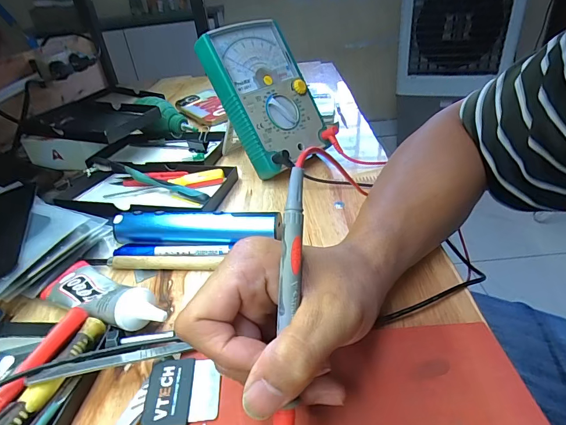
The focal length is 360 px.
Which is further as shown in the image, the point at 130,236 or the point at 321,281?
the point at 130,236

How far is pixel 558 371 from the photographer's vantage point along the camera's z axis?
0.363m

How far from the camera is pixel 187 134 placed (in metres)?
0.539

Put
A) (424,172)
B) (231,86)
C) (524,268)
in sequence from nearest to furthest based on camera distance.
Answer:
(424,172) < (231,86) < (524,268)

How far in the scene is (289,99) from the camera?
0.423 m

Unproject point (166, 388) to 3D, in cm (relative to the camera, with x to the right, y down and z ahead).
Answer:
(-6.7, 10.1, 20.8)

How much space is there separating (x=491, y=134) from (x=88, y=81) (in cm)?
79.9

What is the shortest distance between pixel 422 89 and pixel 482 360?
173.8 centimetres

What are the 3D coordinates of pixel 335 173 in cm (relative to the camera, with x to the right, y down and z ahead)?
(6.1, -4.6, 42.7)

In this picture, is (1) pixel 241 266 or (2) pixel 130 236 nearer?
(1) pixel 241 266

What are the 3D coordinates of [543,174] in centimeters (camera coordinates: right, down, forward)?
(21.0, -3.1, 29.4)

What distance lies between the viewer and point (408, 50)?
1.720 meters

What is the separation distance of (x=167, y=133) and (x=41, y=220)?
0.889ft

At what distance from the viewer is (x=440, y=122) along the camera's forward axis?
35.5 cm

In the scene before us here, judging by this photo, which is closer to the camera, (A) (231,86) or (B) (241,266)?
(B) (241,266)

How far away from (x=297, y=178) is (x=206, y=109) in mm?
488

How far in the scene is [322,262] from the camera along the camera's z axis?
0.185 meters

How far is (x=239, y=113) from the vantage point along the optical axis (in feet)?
1.284

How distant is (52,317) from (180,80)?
2.368ft

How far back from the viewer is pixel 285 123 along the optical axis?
0.416m

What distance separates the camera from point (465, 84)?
1.714 metres

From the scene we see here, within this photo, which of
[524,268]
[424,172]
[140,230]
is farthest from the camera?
[524,268]

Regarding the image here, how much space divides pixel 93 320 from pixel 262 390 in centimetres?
14.9
